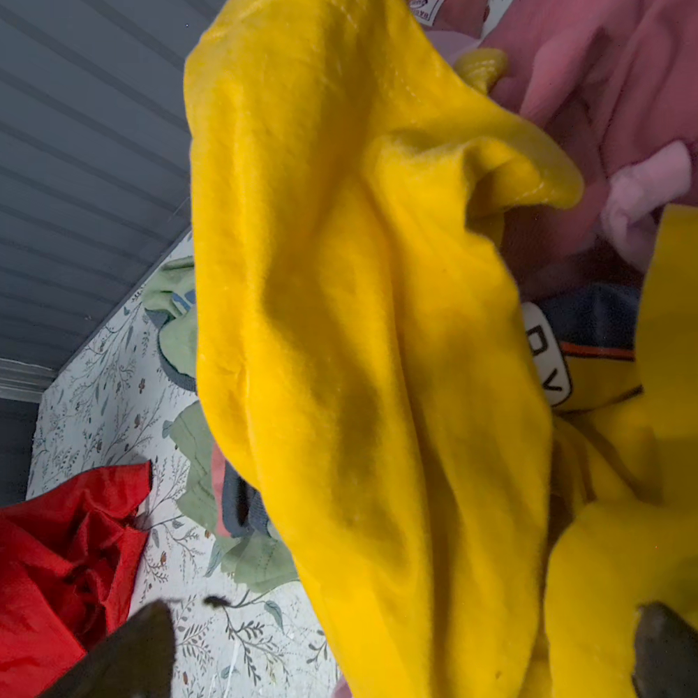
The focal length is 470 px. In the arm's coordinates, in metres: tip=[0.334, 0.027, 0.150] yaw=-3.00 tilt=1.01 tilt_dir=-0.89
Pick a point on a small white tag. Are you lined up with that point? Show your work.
Small white tag: at (548, 350)
Spot straight below the gripper: (516, 601)
Gap right in the picture ≈ 0.015 m
Gap up in the picture ≈ 0.069 m
Picture right, in the arm's axes = (cos(yaw), sin(yaw)) = (cos(-3.00), sin(-3.00)) = (-0.990, -0.141)
Picture up, in the arm's axes = (-sin(yaw), cos(yaw)) = (0.141, -0.990)
Move = gap right * picture right + gap up * picture up = 0.015 * (-0.990, -0.141) + 0.069 * (0.141, -0.990) = (-0.005, -0.070) m
New position = tip + move = (0.334, 0.027) + (-0.005, -0.070) = (0.329, -0.043) m
Distance to move = sqrt((-0.005)^2 + (-0.070)^2) = 0.070 m
Lined up (within 0.02 m)? 0.070 >= 0.02, so no
